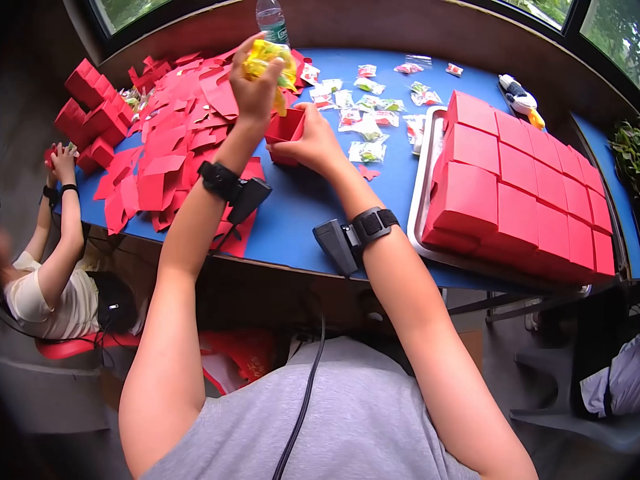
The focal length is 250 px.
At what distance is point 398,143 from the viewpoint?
1.241ft

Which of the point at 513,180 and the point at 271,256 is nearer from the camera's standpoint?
the point at 513,180

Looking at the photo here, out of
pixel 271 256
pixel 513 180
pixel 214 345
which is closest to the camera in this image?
pixel 513 180

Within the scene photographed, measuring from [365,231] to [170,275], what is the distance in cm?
24.4

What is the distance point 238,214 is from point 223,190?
0.045 metres

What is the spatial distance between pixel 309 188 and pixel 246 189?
109 millimetres

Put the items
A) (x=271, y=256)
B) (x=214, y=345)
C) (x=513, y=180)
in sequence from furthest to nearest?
(x=214, y=345), (x=271, y=256), (x=513, y=180)

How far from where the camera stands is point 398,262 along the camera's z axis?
10.44 inches

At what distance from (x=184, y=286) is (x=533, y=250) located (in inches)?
16.75

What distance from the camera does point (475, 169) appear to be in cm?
24.3

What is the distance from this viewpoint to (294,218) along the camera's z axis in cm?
36.5

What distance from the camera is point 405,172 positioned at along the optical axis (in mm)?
365

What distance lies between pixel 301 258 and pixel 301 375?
15.6cm

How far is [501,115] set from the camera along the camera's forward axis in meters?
0.269

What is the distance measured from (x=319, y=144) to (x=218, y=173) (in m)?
0.138

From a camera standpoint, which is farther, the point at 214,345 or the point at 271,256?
the point at 214,345

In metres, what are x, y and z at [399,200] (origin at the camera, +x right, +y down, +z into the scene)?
(0.118, -0.058, 0.350)

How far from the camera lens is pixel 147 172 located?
37.7cm

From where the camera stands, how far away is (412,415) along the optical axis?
7.06 inches

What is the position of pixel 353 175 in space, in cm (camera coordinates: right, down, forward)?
(4.3, -8.3, 30.8)

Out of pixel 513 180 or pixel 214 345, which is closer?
pixel 513 180

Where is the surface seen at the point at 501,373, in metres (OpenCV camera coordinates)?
(0.928, 0.725, 0.892)

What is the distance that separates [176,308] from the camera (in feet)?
0.750
